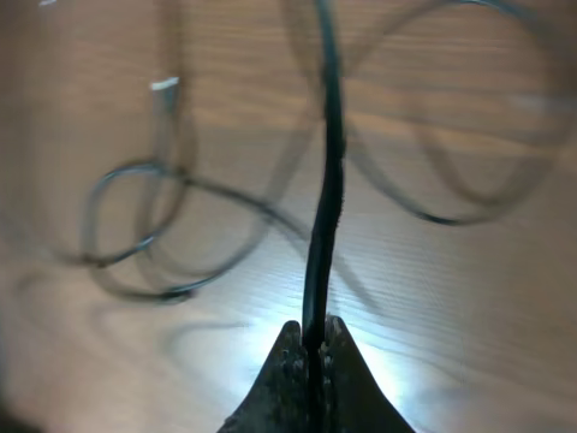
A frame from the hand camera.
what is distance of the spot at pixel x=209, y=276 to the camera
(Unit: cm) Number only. 37.3
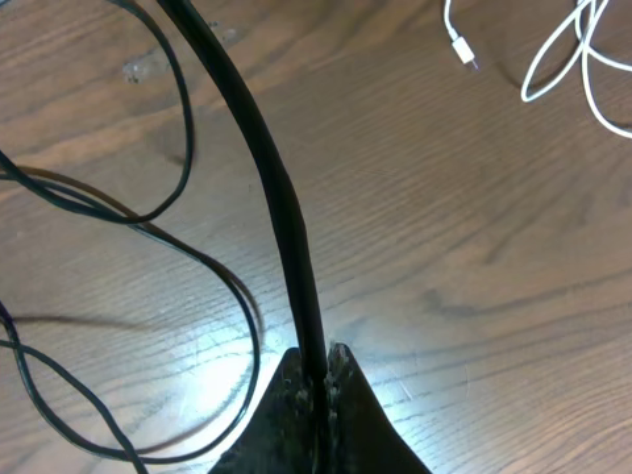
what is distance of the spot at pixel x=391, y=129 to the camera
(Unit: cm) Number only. 30.4
